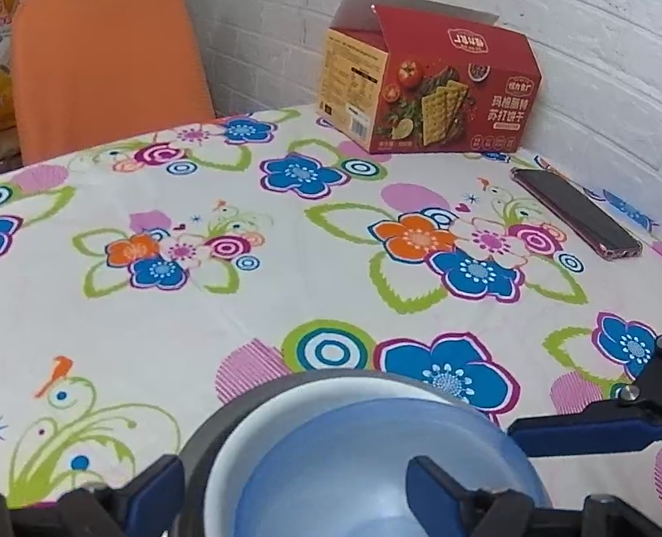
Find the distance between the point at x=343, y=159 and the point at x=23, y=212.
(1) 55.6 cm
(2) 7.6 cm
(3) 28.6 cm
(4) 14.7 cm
(3) 28.6 cm
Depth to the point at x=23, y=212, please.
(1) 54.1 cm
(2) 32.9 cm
(2) 32.9 cm
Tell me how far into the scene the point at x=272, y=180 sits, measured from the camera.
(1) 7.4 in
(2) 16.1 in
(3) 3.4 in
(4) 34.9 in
(2) 16.1 in
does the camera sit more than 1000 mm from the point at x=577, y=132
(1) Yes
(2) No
(2) No
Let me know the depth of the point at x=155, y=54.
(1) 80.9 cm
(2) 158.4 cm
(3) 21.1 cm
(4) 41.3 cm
(1) 80.9 cm
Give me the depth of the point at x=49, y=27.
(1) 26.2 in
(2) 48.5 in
(1) 26.2 in
